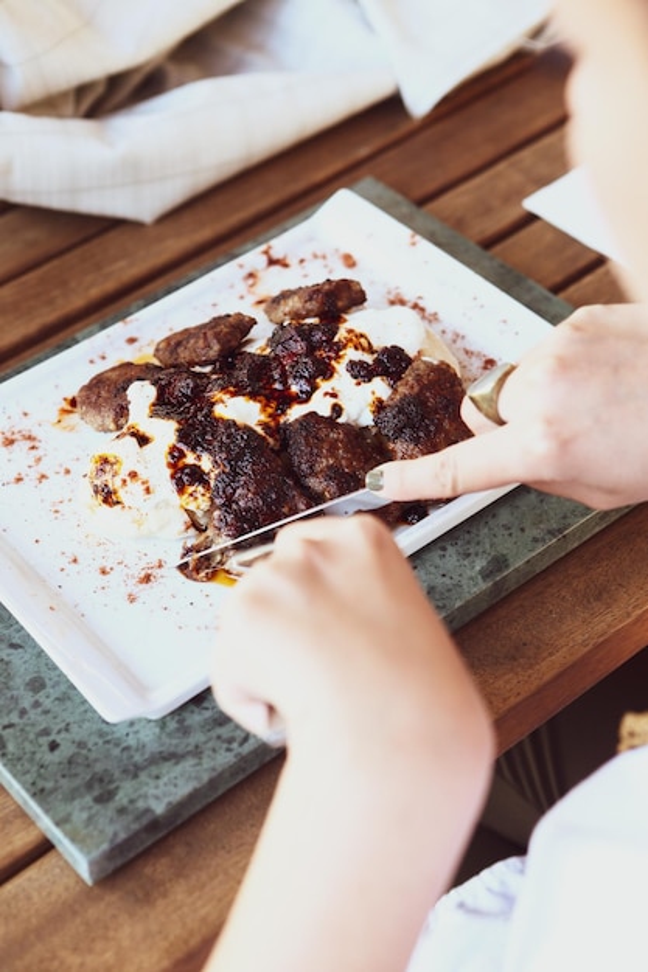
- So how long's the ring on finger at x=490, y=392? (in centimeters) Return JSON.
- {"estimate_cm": 2.4}
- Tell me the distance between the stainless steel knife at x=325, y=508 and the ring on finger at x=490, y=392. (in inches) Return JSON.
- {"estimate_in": 4.6}
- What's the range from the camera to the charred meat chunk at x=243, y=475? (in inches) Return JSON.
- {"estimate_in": 31.5}
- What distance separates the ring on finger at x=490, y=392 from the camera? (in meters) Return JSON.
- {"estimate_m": 0.725}
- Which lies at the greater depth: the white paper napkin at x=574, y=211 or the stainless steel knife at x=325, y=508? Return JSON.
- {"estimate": "white paper napkin"}
